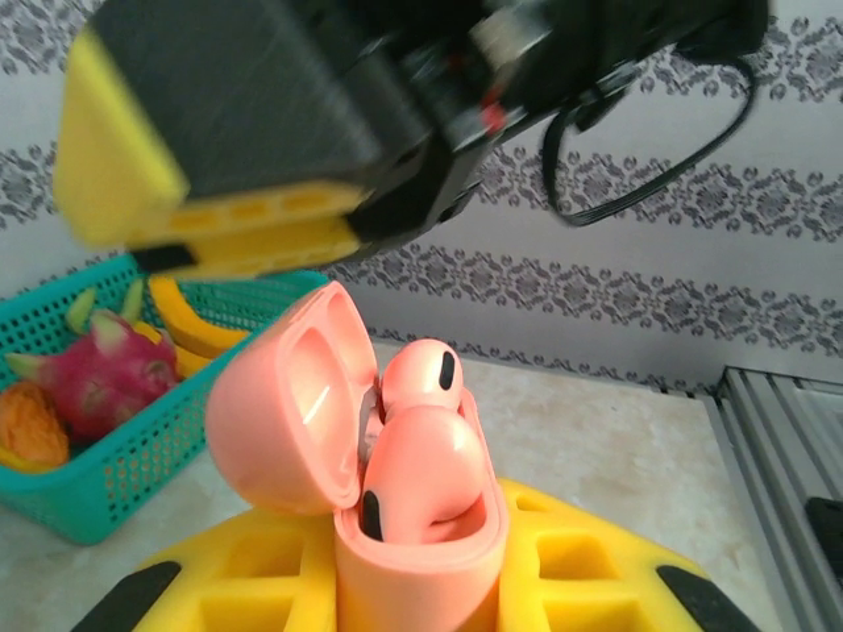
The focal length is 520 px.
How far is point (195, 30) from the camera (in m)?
0.093
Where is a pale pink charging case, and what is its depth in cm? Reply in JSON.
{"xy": [282, 415], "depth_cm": 5.2}
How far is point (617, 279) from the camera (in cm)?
61.9
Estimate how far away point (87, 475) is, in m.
0.330
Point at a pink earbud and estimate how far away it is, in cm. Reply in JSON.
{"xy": [426, 473], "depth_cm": 6.1}
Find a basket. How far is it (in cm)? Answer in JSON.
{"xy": [83, 499], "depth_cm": 34.5}
